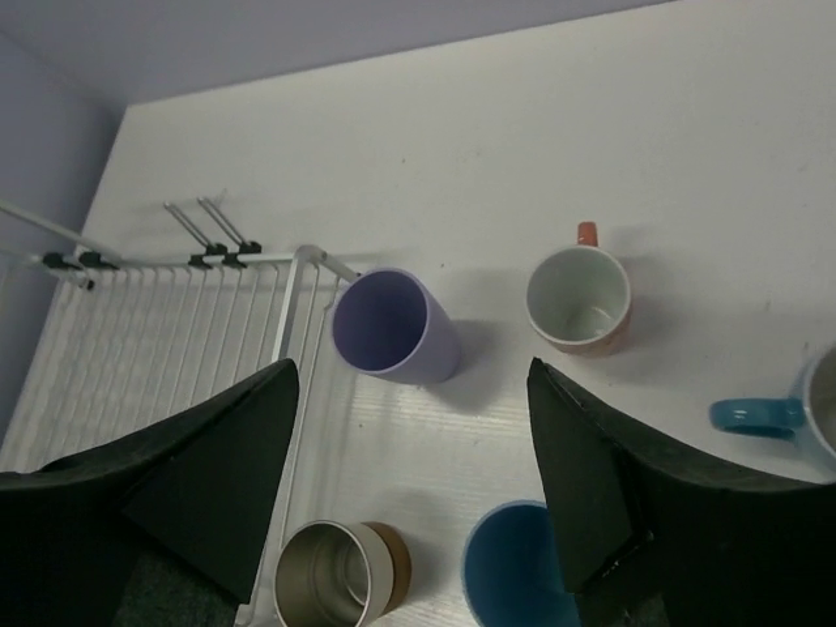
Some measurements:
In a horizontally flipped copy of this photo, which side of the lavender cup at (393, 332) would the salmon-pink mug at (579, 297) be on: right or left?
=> left
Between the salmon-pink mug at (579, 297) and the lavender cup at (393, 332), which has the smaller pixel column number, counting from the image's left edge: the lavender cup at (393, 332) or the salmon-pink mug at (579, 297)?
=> the lavender cup
